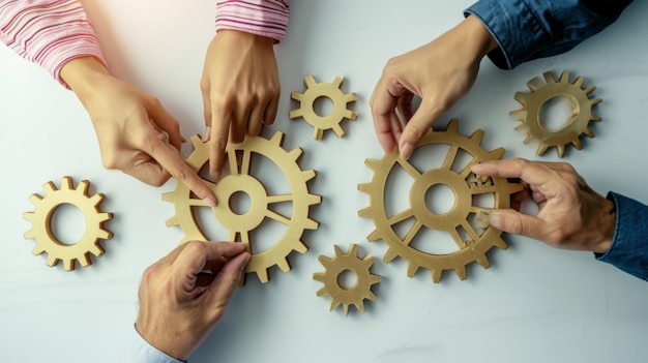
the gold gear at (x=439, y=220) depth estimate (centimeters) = 76.2
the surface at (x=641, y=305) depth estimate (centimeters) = 77.3
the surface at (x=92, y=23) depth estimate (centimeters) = 81.8
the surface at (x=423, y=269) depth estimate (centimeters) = 78.1
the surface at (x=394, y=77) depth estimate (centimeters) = 72.5
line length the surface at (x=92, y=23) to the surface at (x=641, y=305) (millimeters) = 725
